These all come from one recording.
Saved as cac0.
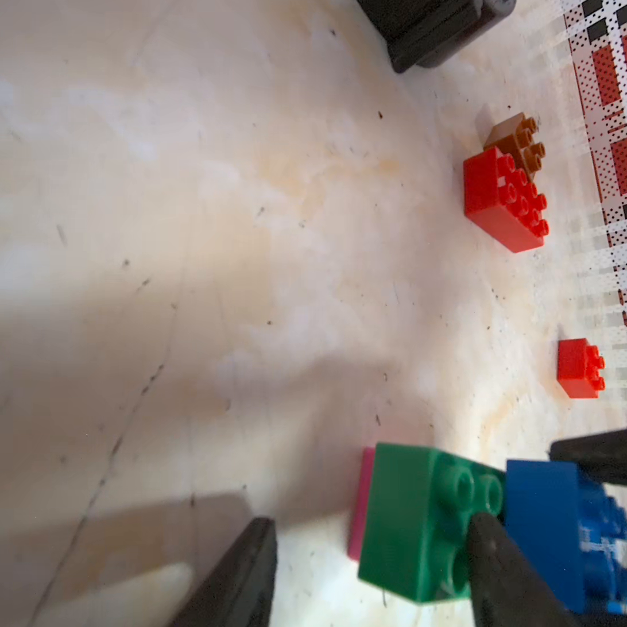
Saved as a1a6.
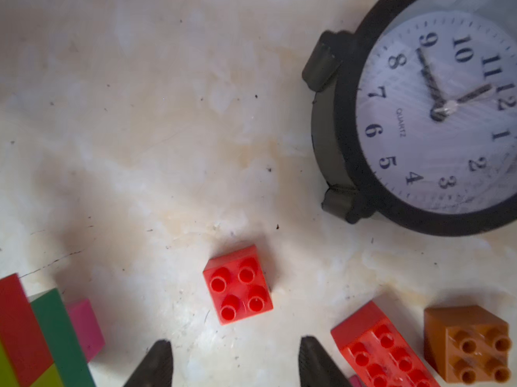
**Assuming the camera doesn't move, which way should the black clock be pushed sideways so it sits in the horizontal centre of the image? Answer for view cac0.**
left

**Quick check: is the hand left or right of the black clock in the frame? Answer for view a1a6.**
left

